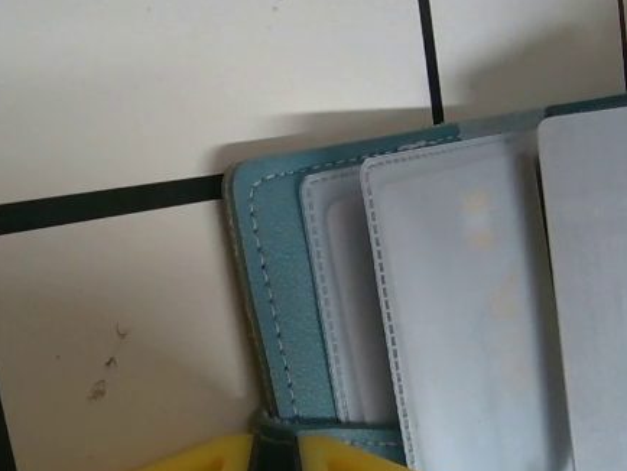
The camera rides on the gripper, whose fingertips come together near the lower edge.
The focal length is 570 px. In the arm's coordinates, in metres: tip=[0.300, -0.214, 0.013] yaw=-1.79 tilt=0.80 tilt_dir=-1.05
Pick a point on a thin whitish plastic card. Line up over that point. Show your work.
Thin whitish plastic card: at (454, 218)
Where the gripper would land: (276, 462)
Error right in the image: about 0.032 m
Error up in the image: about 0.042 m
Image right, in the arm's axes = (cos(yaw), sin(yaw)) = (cos(-1.79), sin(-1.79)) = (-0.217, -0.976)
Image up, in the arm's axes = (-sin(yaw), cos(yaw)) = (0.976, -0.217)
Move = error right * image right + error up * image up = 0.032 * (-0.217, -0.976) + 0.042 * (0.976, -0.217) = (0.034, -0.040) m
Goal = tip + move = (0.300, -0.214) + (0.034, -0.040) = (0.334, -0.254) m
Length of the move = sqrt(0.034^2 + (-0.040)^2) = 0.052 m
Lined up already (within 0.02 m)? 0.052 >= 0.02, so no
